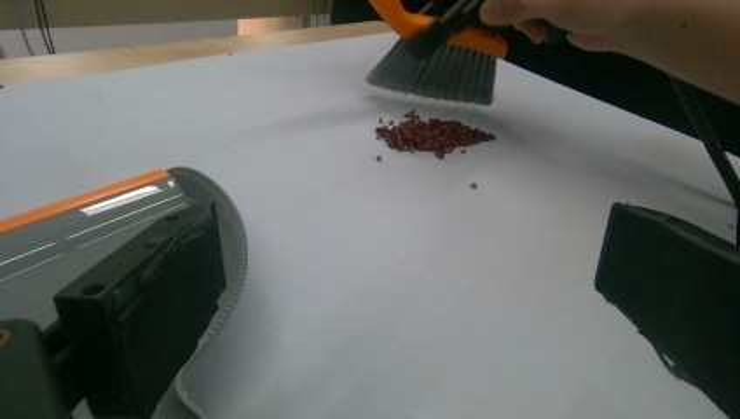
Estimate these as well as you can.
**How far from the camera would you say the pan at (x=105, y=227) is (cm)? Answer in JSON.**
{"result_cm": 20.5}

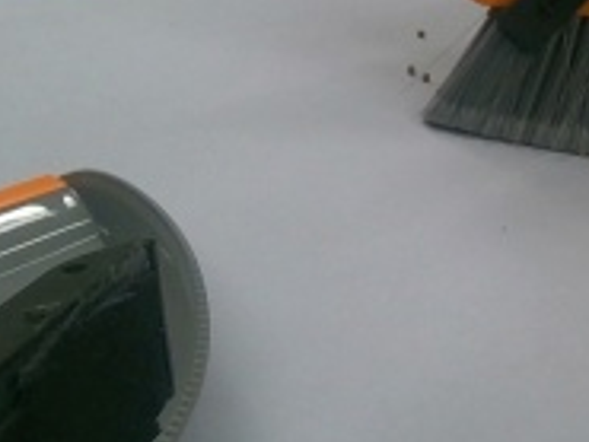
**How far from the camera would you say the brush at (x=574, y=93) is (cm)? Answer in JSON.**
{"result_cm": 31.2}

